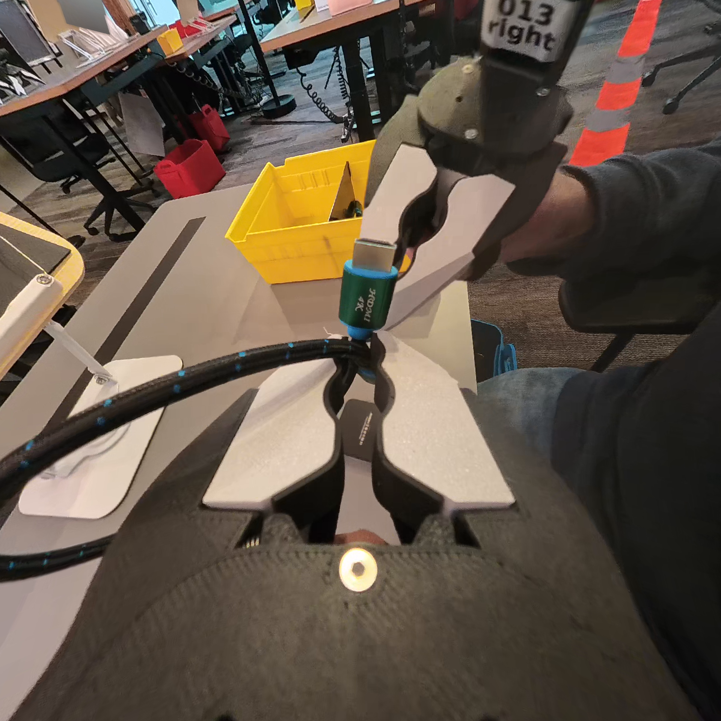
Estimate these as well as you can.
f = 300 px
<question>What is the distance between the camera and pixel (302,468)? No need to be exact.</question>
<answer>Roughly 69 mm</answer>
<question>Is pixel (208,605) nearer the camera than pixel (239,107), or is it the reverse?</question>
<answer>Pixel (208,605)</answer>
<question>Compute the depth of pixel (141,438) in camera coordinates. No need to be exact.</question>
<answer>Roughly 397 mm</answer>
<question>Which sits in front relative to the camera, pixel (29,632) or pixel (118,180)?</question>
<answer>Pixel (29,632)</answer>
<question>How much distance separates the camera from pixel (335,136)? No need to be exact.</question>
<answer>Roughly 2536 mm</answer>
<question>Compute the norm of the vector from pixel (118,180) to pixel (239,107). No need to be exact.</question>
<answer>Roughly 1577 mm</answer>
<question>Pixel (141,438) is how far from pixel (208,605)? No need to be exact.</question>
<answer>Roughly 446 mm</answer>
